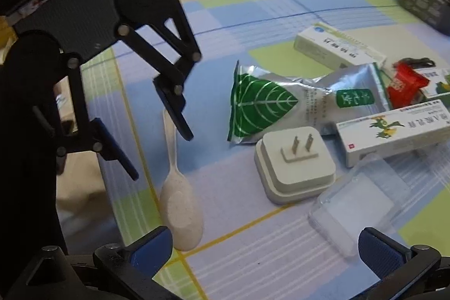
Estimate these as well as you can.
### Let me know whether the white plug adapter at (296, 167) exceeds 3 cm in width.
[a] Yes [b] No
a

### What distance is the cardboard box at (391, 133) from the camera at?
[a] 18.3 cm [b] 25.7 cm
b

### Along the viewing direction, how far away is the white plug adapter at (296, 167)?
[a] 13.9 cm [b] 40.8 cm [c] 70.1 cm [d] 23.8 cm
d

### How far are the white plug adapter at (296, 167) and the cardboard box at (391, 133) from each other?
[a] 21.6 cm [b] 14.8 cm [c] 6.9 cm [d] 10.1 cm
d

